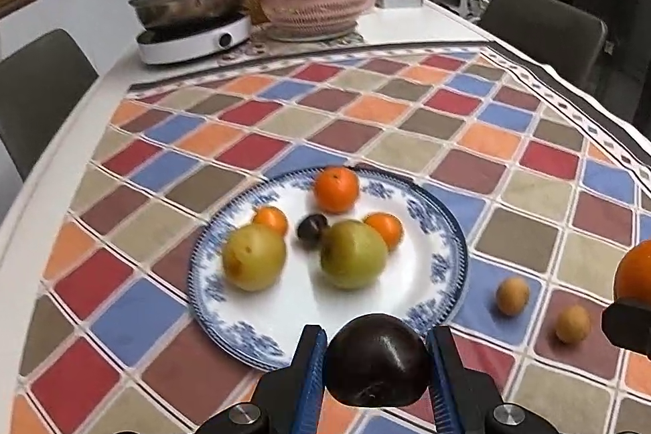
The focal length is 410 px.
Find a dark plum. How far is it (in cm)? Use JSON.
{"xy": [379, 359], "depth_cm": 10.1}
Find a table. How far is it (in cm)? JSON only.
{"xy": [66, 154], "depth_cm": 47.1}
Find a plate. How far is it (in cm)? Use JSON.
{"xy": [448, 248], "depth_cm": 32.0}
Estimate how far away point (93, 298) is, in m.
0.292
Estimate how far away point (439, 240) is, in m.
0.329
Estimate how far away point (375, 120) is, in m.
0.500
